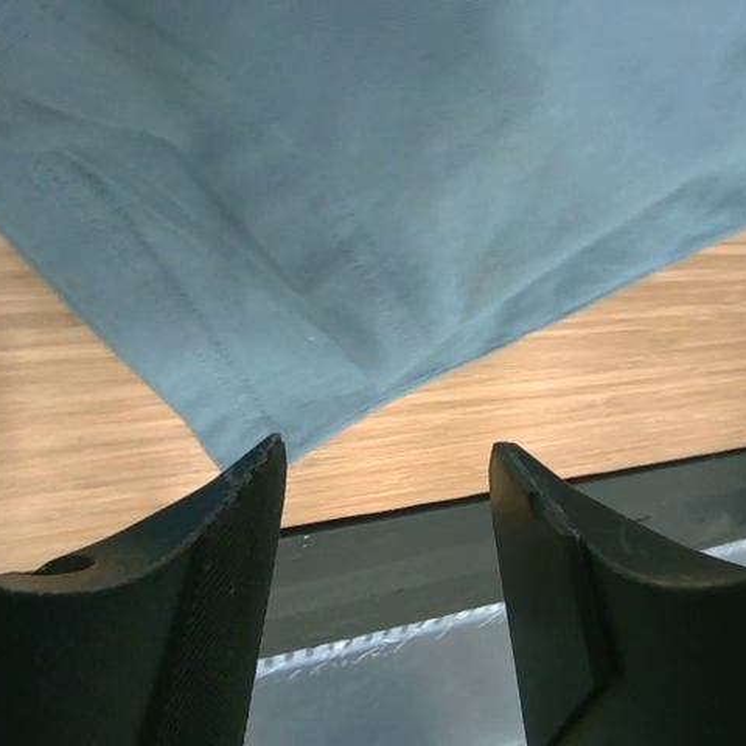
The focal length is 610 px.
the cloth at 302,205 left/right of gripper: Left
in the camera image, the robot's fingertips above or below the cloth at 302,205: Below
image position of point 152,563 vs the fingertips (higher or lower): Lower
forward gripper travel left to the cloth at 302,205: 0.054 m
